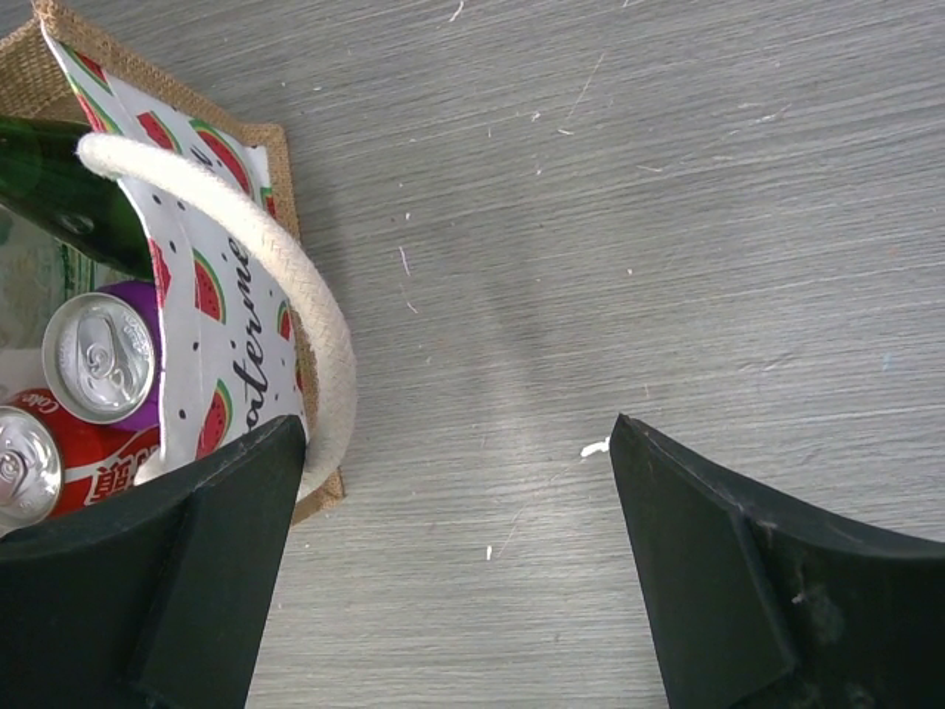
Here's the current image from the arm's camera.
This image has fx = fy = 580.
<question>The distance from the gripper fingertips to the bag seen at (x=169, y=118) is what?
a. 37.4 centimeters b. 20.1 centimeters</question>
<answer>b</answer>
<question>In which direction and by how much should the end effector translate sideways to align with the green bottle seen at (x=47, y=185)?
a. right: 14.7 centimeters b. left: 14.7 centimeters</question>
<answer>b</answer>
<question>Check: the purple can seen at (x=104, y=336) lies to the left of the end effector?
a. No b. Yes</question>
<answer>b</answer>
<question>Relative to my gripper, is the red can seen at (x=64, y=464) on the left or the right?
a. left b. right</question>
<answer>a</answer>
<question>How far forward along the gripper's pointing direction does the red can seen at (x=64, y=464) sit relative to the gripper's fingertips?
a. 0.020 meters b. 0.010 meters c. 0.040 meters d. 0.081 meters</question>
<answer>c</answer>
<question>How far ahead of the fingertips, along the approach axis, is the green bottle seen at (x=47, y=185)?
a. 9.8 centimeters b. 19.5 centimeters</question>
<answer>a</answer>
